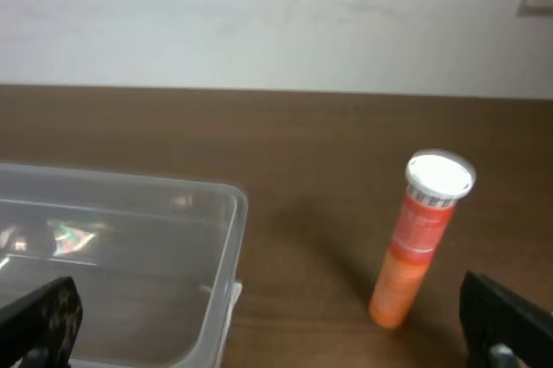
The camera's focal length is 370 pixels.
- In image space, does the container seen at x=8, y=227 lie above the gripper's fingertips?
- yes
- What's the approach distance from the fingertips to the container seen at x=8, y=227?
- 0.184 metres
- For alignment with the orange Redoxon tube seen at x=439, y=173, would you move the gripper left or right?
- right
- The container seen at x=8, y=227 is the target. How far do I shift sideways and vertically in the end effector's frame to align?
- 0.210 metres to the left; 0.106 metres down
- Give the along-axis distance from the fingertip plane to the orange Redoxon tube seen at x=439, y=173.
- 0.111 metres
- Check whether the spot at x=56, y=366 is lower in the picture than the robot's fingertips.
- yes
